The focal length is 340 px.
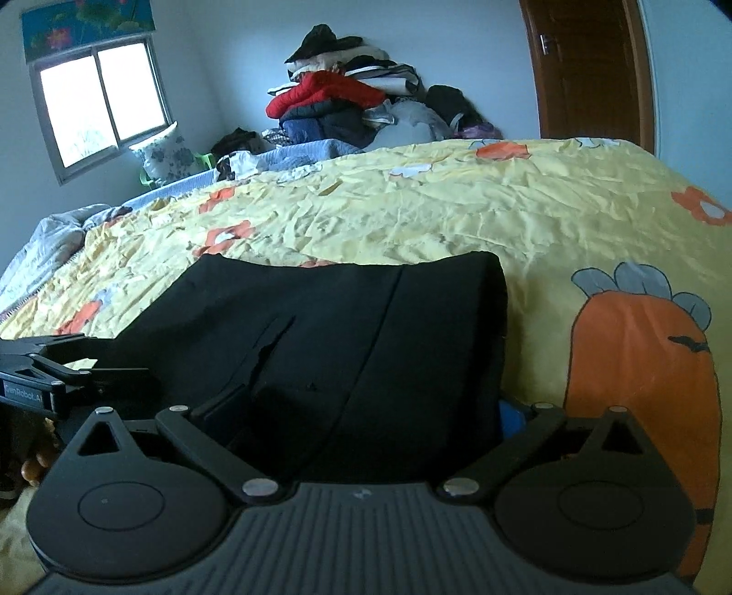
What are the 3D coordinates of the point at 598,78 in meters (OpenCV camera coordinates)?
(1.481, -1.459, 1.422)

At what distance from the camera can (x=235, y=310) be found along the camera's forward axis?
17.9cm

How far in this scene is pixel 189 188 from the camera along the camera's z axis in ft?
3.764

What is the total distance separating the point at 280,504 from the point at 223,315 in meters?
0.146

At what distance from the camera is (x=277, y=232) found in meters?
0.380

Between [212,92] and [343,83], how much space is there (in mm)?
1683

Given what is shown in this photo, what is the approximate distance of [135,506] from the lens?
4.3cm

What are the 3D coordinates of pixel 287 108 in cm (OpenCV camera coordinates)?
(-45.7, -118.5, 175.6)

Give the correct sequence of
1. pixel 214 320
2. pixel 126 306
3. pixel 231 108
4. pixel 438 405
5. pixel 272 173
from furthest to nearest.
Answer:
1. pixel 231 108
2. pixel 272 173
3. pixel 126 306
4. pixel 214 320
5. pixel 438 405

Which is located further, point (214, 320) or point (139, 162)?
point (139, 162)

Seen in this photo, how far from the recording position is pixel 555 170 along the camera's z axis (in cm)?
34.4

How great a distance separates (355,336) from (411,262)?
0.128 metres

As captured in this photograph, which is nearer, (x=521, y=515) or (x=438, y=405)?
(x=521, y=515)

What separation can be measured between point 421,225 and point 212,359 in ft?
0.700

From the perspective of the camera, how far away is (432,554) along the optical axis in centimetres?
4.1

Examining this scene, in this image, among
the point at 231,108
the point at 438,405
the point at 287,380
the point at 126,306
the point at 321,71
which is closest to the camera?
the point at 438,405

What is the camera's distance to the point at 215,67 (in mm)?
2301

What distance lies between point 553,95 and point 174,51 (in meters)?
3.006

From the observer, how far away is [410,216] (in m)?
0.323

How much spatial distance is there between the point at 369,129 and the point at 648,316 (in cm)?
191.8

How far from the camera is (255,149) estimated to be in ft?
8.497

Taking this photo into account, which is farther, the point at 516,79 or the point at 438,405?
the point at 516,79

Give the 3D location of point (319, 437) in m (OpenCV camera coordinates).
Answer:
(-0.014, 0.041, 0.105)
